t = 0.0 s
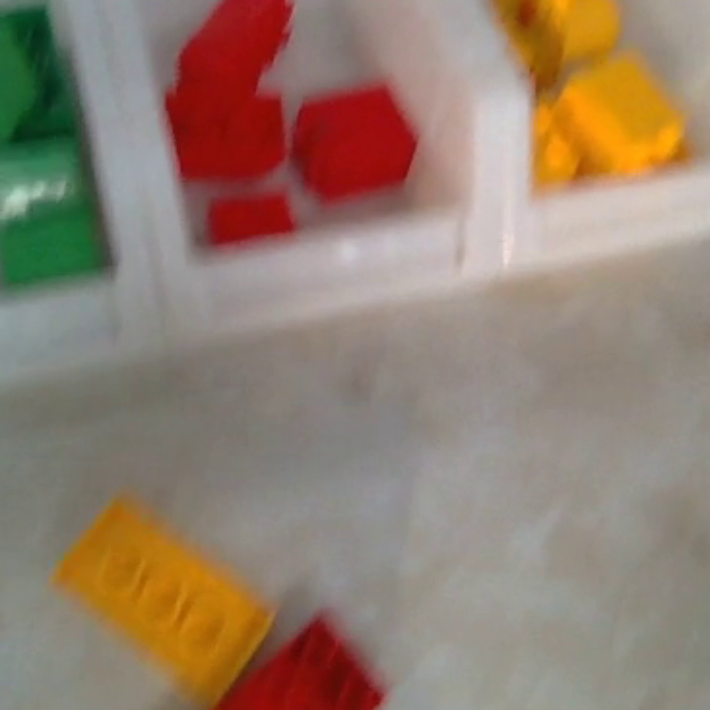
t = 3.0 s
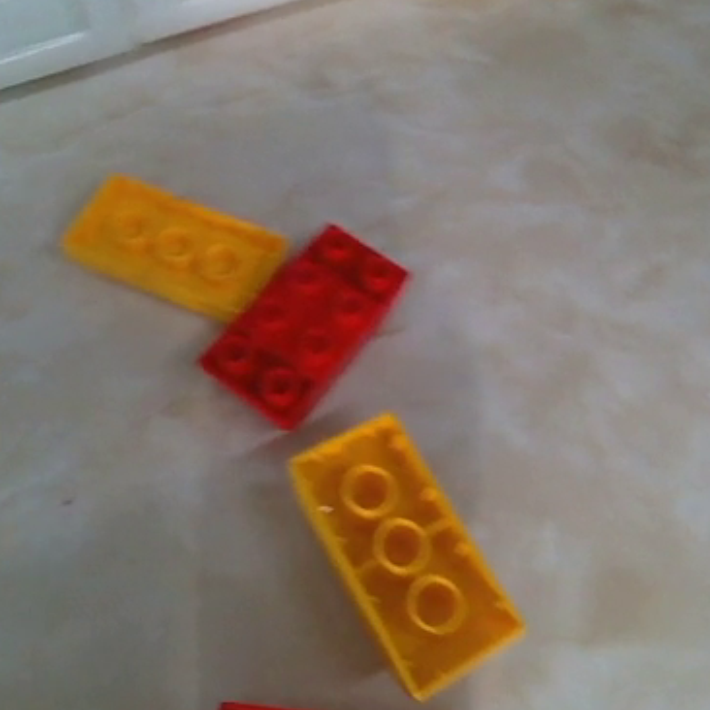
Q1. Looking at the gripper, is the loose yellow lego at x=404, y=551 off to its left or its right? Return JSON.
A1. {"result": "right"}

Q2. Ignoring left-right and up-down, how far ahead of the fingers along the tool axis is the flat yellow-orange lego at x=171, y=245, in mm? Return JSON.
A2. {"result_mm": 157}

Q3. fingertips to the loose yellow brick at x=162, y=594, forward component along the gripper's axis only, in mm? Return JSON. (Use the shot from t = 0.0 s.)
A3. {"result_mm": 101}

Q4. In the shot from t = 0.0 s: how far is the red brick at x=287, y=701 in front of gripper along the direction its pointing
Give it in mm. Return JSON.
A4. {"result_mm": 75}

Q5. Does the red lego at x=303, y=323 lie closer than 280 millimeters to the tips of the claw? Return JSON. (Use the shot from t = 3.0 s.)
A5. {"result": true}

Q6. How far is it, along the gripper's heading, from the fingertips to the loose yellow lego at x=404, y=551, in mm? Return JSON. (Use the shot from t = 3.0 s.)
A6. {"result_mm": 76}

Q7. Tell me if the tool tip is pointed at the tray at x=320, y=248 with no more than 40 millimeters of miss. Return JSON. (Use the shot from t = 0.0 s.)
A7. {"result": true}

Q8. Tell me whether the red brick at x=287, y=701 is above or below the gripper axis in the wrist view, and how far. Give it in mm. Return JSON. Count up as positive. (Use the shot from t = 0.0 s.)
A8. {"up_mm": -124}

